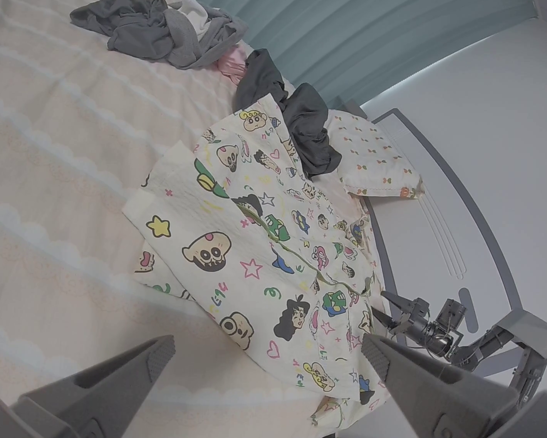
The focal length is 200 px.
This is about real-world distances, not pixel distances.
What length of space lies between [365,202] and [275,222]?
845 mm

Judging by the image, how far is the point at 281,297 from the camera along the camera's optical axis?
0.732 feet

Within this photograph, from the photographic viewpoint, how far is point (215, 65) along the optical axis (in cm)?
44.2

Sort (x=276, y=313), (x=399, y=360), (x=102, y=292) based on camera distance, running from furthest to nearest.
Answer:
(x=276, y=313) > (x=102, y=292) > (x=399, y=360)

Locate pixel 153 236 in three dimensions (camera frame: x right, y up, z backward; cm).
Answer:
(-10.5, -1.4, -15.8)

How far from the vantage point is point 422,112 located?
3.241ft

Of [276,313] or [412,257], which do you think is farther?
[412,257]

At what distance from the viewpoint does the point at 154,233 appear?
0.16m

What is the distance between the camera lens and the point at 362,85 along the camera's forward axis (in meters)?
1.36

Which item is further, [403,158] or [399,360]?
[403,158]

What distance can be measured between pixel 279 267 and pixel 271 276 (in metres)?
0.02

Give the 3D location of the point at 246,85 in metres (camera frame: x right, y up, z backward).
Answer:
(-0.056, 0.287, -0.384)

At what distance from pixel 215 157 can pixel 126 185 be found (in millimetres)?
110

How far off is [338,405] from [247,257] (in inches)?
9.39

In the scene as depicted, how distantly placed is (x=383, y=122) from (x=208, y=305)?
57.54 inches

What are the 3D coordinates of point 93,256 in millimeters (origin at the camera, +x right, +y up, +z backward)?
(-139, -26, -119)

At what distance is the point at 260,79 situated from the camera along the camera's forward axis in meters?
0.40

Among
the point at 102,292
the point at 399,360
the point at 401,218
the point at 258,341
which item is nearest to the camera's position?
the point at 399,360

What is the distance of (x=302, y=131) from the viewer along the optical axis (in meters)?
0.42

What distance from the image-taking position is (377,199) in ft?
3.09

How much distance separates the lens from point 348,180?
2.534 ft

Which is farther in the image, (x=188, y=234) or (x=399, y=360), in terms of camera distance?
(x=188, y=234)

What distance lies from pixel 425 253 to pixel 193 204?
84.4 centimetres
